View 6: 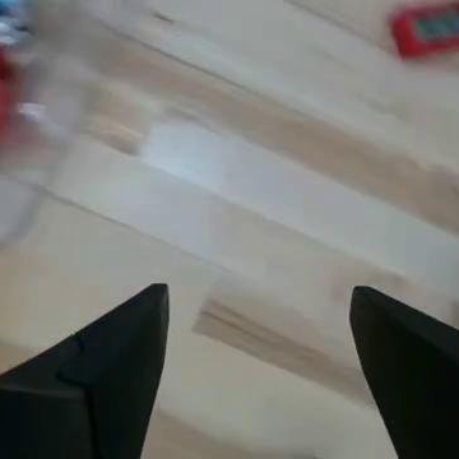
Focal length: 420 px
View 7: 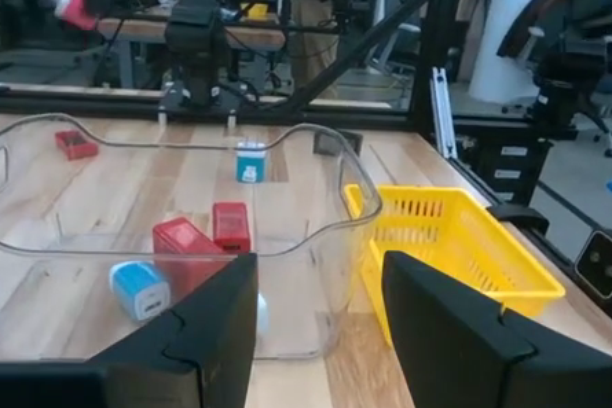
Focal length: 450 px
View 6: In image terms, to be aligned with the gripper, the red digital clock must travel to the left.
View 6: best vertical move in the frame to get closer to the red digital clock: up
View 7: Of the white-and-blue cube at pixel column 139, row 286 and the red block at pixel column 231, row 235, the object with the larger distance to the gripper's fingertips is the red block.
